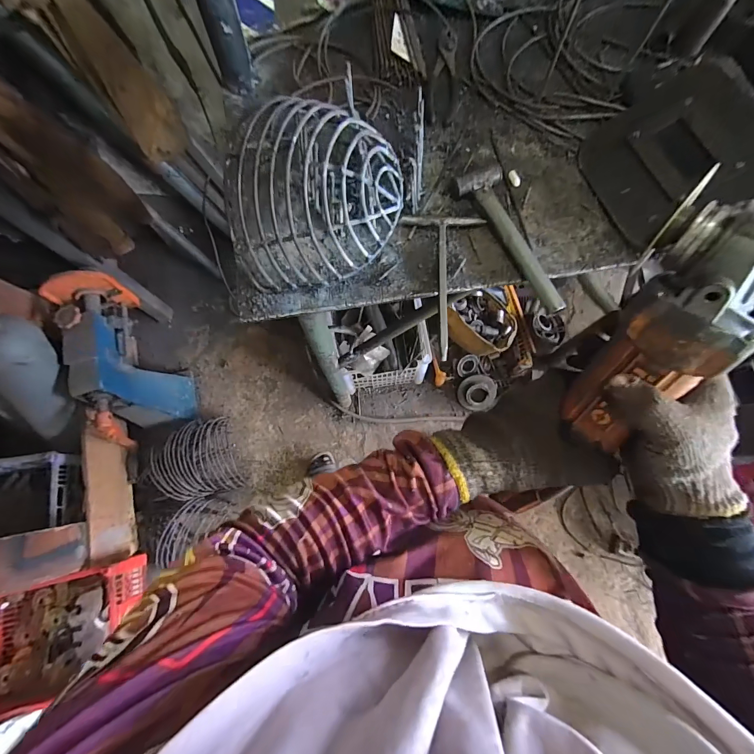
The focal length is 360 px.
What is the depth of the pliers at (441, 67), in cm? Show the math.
Edges: (446, 23), (433, 123)
Actual span across the view ≈ 16.6 cm
Apparent span = sqrt((446 - 433)^2 + (123 - 23)^2) = 101 px
Distance = focal length * actual span / apparent span = 360 * 16.6 / 101 = 59.2 cm
